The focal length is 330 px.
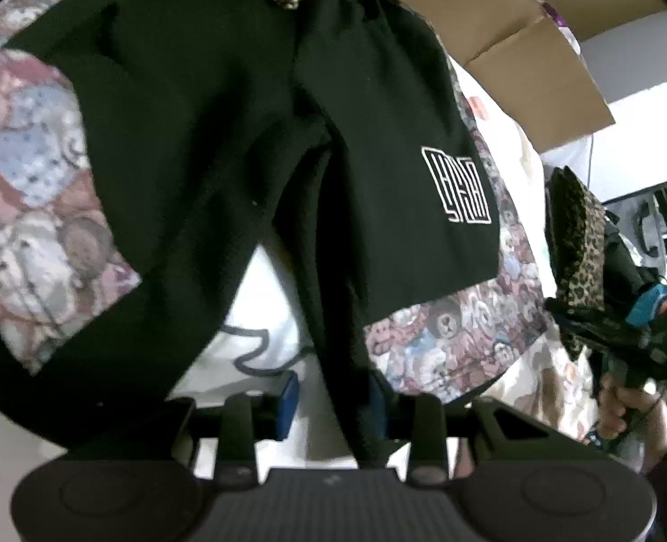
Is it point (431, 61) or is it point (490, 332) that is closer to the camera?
point (490, 332)

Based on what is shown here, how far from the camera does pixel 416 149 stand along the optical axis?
28.2 centimetres

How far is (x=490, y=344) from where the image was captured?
279 millimetres

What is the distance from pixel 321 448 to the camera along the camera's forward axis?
17.2 cm

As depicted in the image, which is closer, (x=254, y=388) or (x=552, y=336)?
(x=254, y=388)

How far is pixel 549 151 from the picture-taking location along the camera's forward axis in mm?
550

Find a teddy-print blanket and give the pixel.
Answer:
[38, 219]

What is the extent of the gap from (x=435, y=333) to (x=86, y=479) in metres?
0.24

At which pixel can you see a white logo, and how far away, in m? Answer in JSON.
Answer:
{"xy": [456, 185], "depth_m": 0.304}

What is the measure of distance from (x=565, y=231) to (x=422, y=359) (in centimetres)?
47.6

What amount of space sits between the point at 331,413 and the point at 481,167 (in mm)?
324

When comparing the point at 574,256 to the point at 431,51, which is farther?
the point at 574,256

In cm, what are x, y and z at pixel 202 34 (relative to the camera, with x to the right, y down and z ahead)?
(-9.4, -17.5, 17.8)

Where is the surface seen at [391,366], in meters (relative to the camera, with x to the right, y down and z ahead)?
(0.039, 0.063, 0.209)

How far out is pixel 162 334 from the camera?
0.13 m

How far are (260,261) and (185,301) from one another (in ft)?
0.18

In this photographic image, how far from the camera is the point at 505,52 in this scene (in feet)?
1.41

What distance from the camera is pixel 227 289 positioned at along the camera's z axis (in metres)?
0.15

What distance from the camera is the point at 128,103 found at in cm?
13.5
